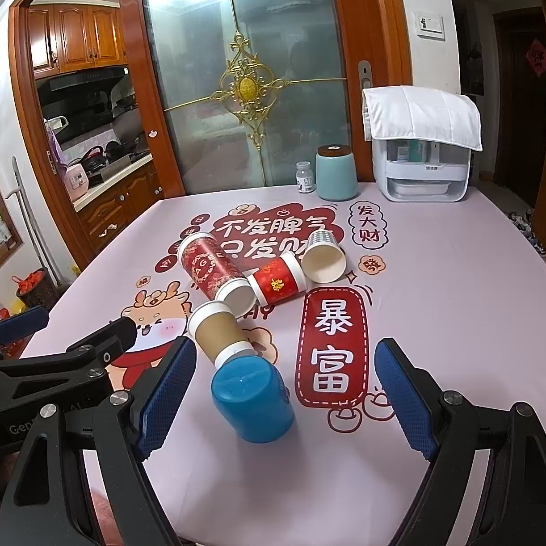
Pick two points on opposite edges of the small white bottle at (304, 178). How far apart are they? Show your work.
True size ≈ 9.4 cm
Endpoints: (301, 161), (307, 193)
Size in the image = √((307 - 301)² + (193 - 161)²) = 33 px
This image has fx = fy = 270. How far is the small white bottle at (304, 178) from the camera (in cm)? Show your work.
Depth = focal length · true size / size in the image = 270 · 9.4 / 33 = 76.9 cm
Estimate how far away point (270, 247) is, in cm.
57.0
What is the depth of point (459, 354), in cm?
30.7
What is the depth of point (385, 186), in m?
0.646
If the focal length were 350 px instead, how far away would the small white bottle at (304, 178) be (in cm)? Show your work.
Depth = focal length · true size / size in the image = 350 · 9.4 / 33 = 99.7 cm
